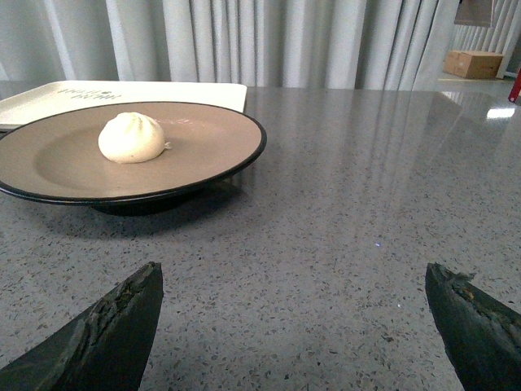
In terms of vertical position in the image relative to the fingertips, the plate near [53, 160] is further up.
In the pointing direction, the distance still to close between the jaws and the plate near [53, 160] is 17.2 centimeters.
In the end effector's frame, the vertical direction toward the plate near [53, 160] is down.
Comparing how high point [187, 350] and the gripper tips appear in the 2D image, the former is lower.
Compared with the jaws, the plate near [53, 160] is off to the left.
